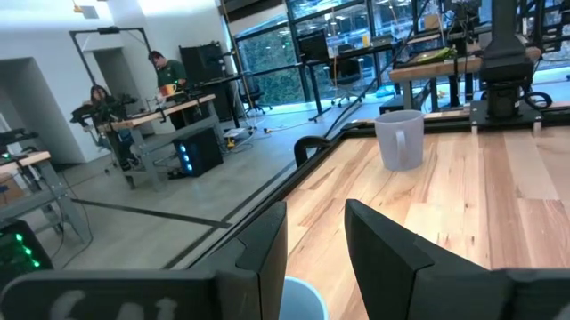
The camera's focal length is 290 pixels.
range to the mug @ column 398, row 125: 52.9 centimeters
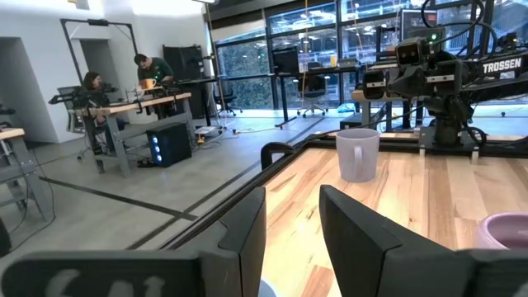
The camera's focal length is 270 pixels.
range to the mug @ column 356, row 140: 54.6 centimeters
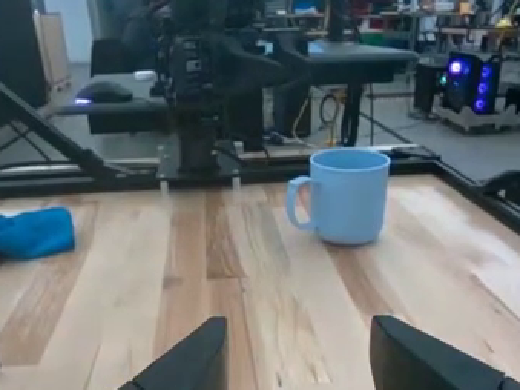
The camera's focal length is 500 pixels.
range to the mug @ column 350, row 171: 51.2 centimeters
